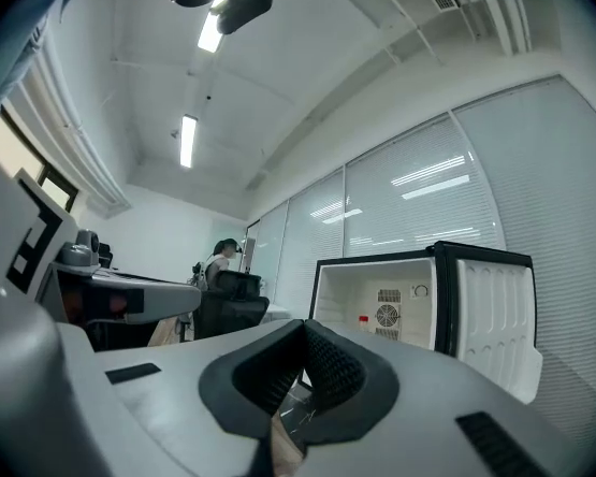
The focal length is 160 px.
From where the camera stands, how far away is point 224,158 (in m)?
3.112

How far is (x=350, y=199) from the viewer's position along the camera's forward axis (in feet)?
4.726

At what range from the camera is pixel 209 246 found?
3.614 m

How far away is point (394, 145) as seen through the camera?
3.733ft

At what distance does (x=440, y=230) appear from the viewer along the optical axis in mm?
766

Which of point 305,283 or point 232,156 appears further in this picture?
point 232,156

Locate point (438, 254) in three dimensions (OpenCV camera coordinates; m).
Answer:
(0.313, 0.034, 0.292)

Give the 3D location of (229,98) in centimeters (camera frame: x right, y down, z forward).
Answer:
(-102.4, -205.0, 186.8)

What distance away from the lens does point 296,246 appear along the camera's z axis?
1996 millimetres

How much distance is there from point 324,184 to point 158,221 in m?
3.613

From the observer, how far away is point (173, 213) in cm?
320.3

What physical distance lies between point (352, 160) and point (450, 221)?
3.630 feet

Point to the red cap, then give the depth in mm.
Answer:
(362, 319), 480 mm

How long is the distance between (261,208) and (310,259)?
2153 mm

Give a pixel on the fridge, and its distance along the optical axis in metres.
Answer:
[432,261], 0.319 metres

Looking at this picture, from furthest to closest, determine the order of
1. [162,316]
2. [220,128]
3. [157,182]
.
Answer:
[157,182]
[220,128]
[162,316]

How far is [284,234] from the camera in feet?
7.722

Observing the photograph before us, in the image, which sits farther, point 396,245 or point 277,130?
point 277,130

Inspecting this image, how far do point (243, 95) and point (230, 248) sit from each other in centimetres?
218.2
